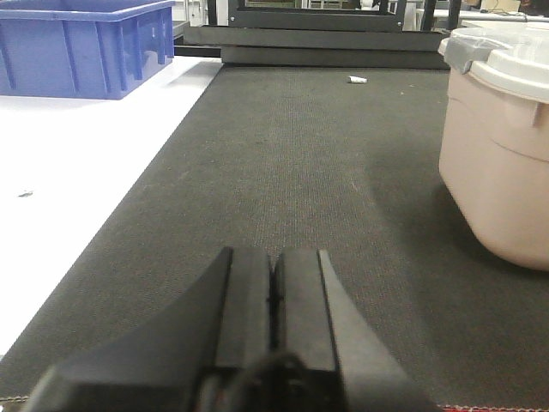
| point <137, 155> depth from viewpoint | 55.0 centimeters |
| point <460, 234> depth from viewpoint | 36.5 centimeters |
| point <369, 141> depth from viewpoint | 58.3 centimeters |
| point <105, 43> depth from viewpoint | 75.7 centimeters |
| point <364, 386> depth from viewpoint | 6.3 centimeters |
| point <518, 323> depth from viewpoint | 27.8 centimeters |
